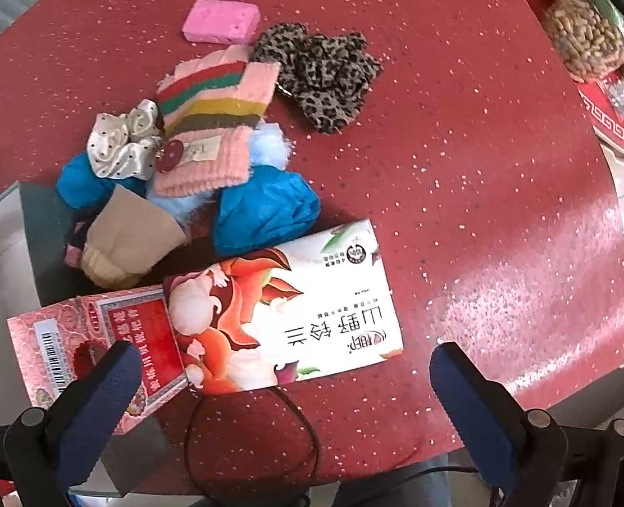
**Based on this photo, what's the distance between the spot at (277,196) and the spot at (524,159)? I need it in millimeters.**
221 millimeters

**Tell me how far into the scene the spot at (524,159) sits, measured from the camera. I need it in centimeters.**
26.0 centimeters

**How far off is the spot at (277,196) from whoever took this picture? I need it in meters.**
0.231 meters

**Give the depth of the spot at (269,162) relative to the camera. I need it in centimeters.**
25.3 centimeters

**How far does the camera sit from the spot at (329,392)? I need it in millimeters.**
277 millimeters

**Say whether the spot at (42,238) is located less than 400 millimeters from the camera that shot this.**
yes

